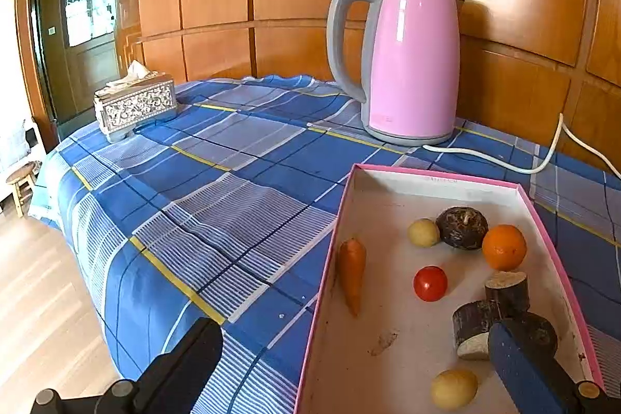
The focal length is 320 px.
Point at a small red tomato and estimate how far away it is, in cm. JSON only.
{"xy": [430, 283], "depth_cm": 22.1}
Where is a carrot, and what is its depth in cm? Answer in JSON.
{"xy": [352, 274], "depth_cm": 23.2}
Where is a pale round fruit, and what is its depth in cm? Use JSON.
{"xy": [423, 233], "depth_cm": 26.5}
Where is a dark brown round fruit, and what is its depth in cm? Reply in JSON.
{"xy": [462, 228], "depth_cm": 26.6}
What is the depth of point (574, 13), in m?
0.344
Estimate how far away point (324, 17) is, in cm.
59.9
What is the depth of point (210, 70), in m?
0.859
